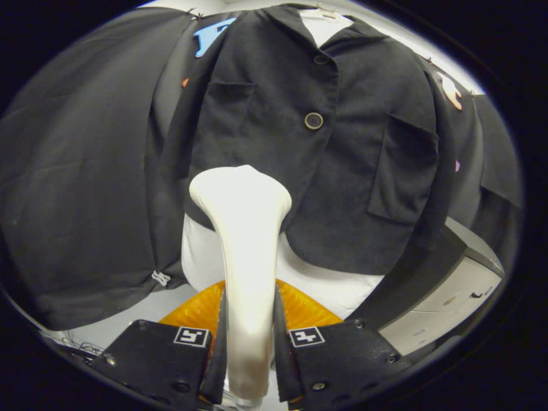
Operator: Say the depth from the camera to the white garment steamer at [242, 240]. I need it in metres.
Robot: Depth: 0.130 m.
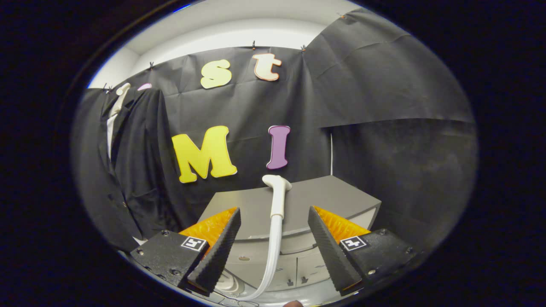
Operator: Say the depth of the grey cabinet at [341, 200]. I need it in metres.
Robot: Depth: 0.375 m.
